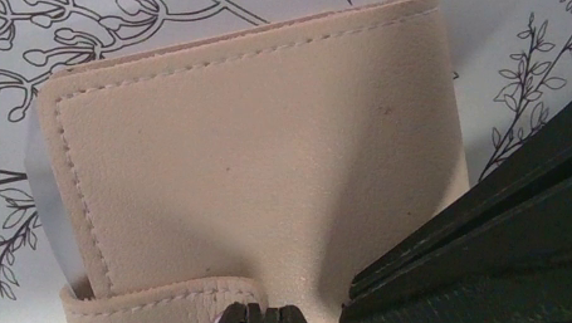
depth to the point at column 443, row 58 (millimetres) = 102
distance from the point at column 534, row 102 to the point at column 507, row 180 (millimetres) = 45
real distance the point at column 514, row 59 to the point at column 443, row 58 (millimetres) = 26
3D dist the point at column 198, row 272 to the point at column 132, row 64 (millimetres) = 39
the point at column 198, row 272 z-depth (millimetres) = 99
